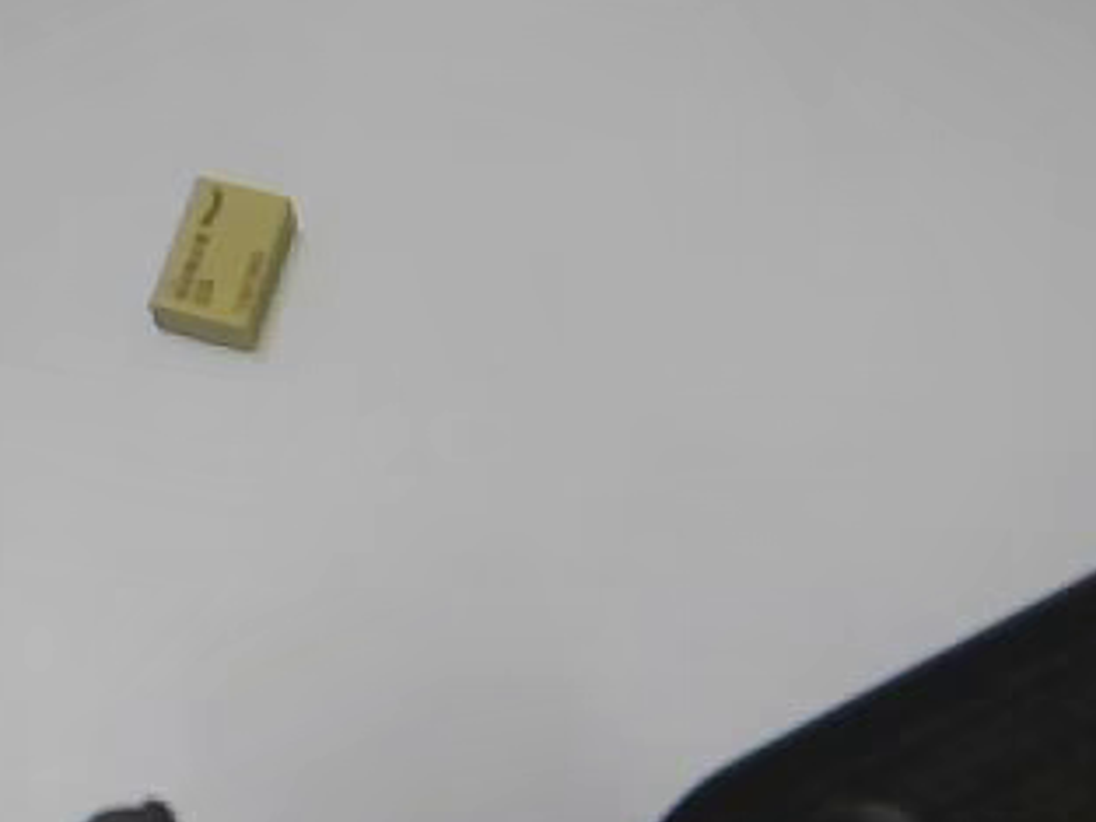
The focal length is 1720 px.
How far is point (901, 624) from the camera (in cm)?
33.7
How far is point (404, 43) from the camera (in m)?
0.387
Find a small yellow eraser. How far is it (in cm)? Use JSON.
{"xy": [236, 232], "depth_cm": 35.4}
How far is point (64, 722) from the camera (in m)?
0.324
